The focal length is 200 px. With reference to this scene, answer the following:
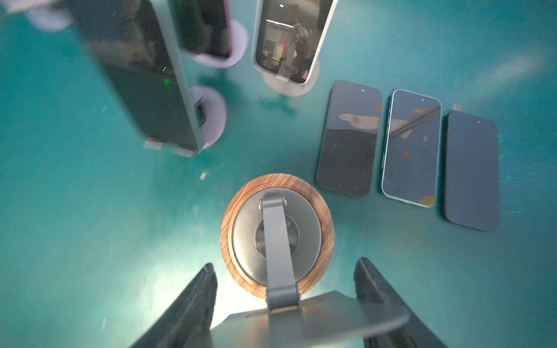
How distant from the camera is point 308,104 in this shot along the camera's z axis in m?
0.276

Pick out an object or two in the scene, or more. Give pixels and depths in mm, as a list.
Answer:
- wood-ringed phone stand (244,235): 151 mm

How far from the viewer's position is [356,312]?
2.78 inches

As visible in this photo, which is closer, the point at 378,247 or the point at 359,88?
the point at 378,247

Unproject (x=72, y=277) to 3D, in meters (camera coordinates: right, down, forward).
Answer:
(-0.224, 0.120, 0.211)

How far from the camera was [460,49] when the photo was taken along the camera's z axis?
317 mm

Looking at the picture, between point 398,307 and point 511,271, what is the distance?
316 millimetres

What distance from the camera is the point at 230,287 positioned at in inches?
8.59

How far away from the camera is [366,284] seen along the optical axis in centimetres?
7.9

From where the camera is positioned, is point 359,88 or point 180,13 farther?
point 359,88

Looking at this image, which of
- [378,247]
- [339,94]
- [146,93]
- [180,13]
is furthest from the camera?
[339,94]

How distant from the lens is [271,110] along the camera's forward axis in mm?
270

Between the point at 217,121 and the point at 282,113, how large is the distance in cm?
8.8

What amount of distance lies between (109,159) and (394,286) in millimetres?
373

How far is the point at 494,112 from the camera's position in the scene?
29.4 centimetres

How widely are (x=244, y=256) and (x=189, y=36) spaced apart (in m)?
0.235

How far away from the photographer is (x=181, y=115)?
0.584 ft

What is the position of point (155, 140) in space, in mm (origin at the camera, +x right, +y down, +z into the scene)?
(-138, -19, 216)
